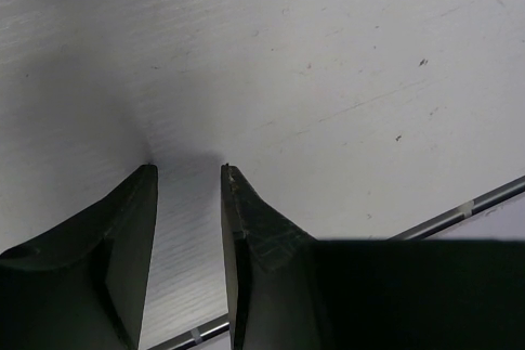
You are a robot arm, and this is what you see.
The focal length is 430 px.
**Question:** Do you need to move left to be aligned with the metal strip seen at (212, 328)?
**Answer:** no

